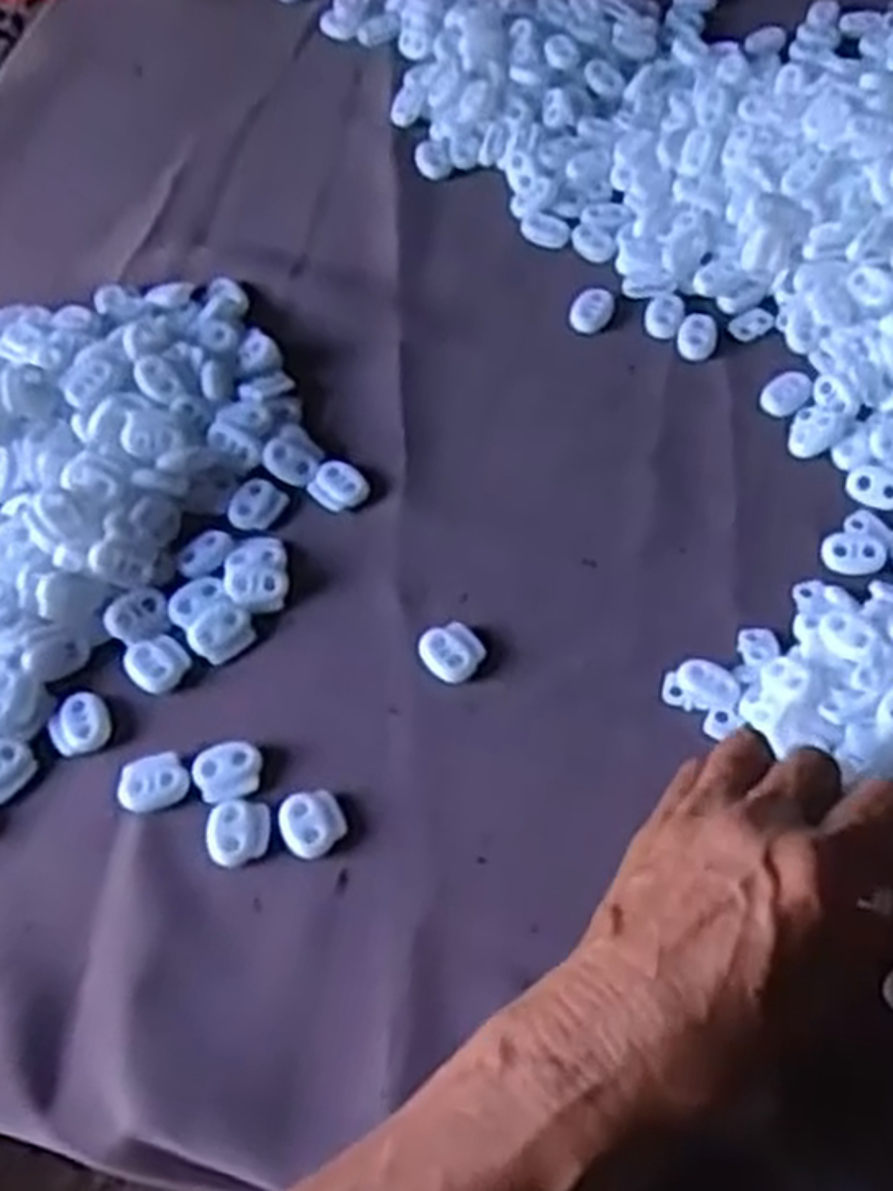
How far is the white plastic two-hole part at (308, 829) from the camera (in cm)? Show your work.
Opposite edges: (277, 824), (348, 824)
Actual size ≈ 2.3 cm
Size in the image = 348 - 277 = 71 px
Focal length ≈ 1230 px
Depth = focal length × actual size / size in the image = 1230 × 2.3 / 71 = 39.8 cm
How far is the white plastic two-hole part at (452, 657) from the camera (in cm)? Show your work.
Opposite edges: (417, 653), (488, 653)
Actual size ≈ 2.5 cm
Size in the image = 488 - 417 = 71 px
Depth = focal length × actual size / size in the image = 1230 × 2.5 / 71 = 43.3 cm
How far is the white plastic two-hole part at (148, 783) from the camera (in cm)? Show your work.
Opposite edges: (116, 786), (190, 785)
Actual size ≈ 2.5 cm
Size in the image = √((190 - 116)² + (786 - 785)²) = 74 px
Depth = focal length × actual size / size in the image = 1230 × 2.5 / 74 = 41.6 cm
